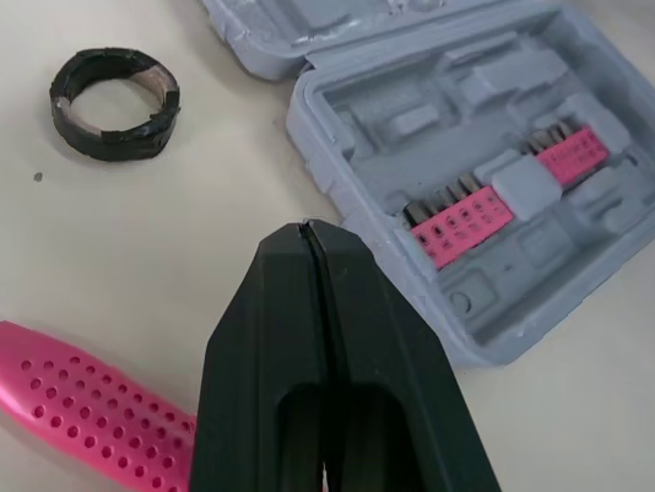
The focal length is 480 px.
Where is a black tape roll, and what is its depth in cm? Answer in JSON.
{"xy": [144, 141], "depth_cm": 16.5}
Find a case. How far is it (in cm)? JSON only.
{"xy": [420, 34], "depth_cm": 21.8}
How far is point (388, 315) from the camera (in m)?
0.07
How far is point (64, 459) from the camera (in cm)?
12.6
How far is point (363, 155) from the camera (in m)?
0.18
